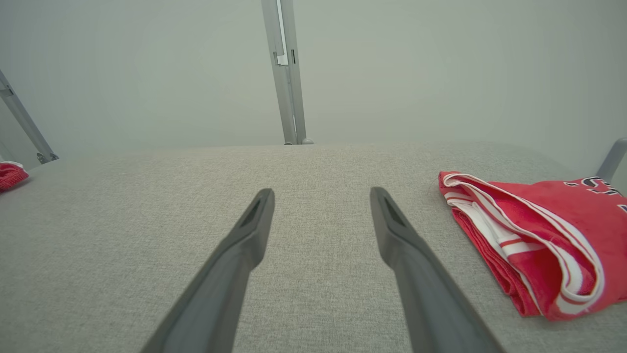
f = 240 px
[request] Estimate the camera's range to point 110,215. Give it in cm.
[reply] 30.4 cm.
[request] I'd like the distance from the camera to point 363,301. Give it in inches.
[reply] 7.6 in.
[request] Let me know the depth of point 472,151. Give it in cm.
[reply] 37.8 cm.
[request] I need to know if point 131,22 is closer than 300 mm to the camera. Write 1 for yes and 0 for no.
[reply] 0
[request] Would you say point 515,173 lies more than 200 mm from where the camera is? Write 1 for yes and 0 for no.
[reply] 1
